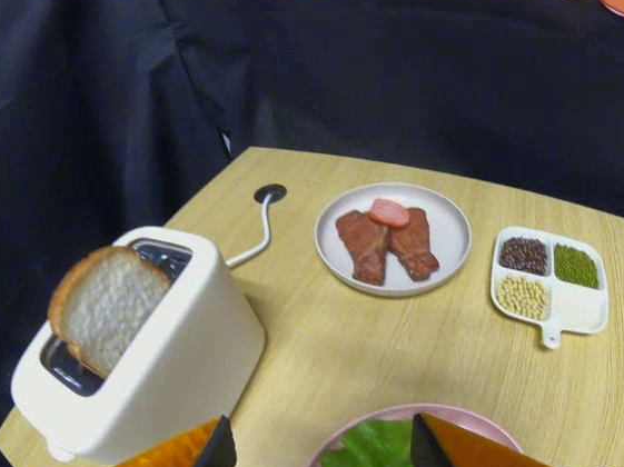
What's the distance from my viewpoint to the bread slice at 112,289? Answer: 22.2 centimeters
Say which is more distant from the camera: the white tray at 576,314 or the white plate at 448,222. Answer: the white plate
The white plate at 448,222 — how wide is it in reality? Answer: 20.8 centimeters
